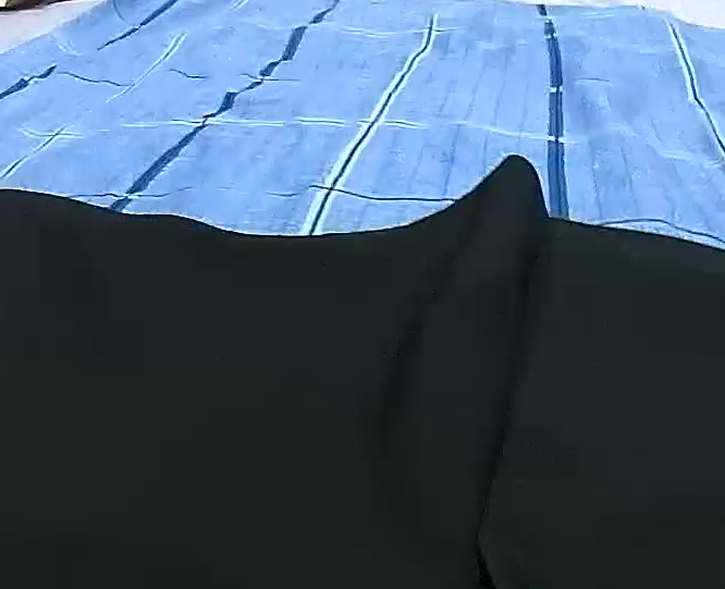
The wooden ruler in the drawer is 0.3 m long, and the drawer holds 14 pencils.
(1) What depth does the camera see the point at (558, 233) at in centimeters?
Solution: 29.6
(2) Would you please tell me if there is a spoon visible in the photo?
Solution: No, there is no spoon visible in the photo.
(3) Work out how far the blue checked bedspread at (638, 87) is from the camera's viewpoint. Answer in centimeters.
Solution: 55.3
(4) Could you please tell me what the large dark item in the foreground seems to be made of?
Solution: Fabric, by the look of it.
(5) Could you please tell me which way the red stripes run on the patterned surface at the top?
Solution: The stripes are dark blue and white, not red.
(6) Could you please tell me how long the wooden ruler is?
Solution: The wooden ruler is 0.3 m long.
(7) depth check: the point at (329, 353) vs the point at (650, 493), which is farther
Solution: point at (329, 353)
